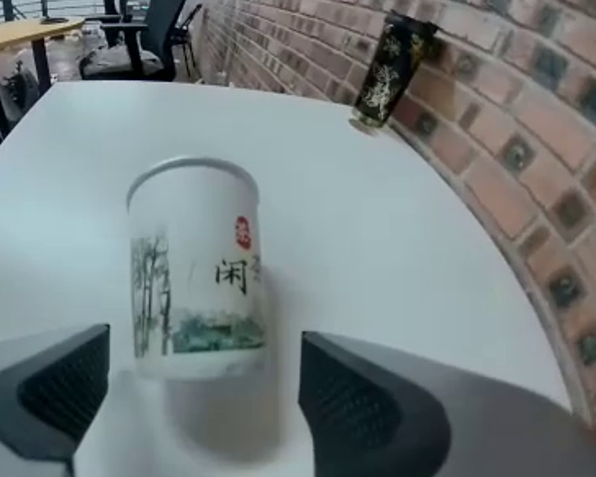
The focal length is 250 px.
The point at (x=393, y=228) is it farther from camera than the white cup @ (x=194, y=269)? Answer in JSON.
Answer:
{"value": true}
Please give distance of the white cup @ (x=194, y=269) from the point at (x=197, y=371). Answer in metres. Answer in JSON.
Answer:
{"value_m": 0.043}
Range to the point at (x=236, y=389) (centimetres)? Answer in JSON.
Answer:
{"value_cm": 11.9}
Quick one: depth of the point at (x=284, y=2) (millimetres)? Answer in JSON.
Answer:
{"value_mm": 721}
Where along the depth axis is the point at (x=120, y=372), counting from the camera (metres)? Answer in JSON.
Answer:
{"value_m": 0.096}
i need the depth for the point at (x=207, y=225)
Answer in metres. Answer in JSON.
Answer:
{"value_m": 0.088}
